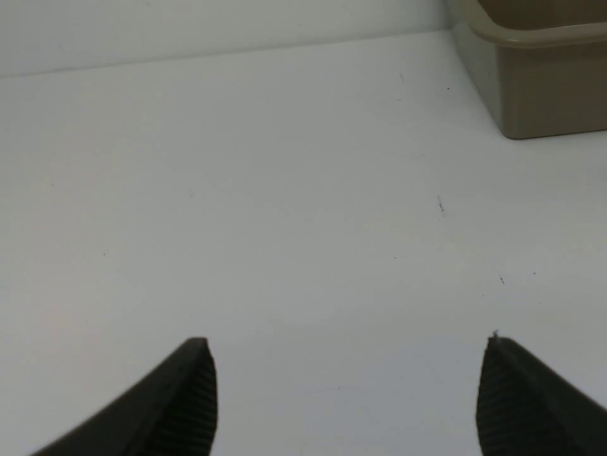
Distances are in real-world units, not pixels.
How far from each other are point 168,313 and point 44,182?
17.6cm

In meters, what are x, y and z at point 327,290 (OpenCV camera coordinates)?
(0.013, 0.035, 0.318)

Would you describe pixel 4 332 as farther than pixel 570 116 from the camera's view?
No

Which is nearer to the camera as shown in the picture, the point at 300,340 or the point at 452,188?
the point at 300,340

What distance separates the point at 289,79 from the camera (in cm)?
51.3

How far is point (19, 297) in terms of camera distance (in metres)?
0.343

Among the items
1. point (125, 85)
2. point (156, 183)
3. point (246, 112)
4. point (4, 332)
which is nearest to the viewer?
point (4, 332)

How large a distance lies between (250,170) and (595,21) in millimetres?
360

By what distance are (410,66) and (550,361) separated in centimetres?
31.9

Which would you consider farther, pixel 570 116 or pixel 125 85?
pixel 125 85

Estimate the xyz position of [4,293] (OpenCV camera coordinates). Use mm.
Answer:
(-175, 38, 346)

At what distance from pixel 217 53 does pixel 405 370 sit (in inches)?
15.74

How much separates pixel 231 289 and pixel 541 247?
0.180m

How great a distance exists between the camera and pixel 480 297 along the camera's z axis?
302mm

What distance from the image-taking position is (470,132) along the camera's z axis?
419 mm

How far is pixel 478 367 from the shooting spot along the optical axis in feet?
0.884

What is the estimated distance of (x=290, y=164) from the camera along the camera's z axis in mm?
413

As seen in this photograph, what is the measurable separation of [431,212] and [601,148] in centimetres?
13.6

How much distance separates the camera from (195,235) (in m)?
0.366

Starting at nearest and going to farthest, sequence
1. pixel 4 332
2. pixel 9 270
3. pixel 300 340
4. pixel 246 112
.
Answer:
1. pixel 300 340
2. pixel 4 332
3. pixel 9 270
4. pixel 246 112

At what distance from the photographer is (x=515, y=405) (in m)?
0.096

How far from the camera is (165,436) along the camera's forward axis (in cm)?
8.8

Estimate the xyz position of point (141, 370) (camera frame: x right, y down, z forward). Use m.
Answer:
(-0.081, 0.072, 0.293)
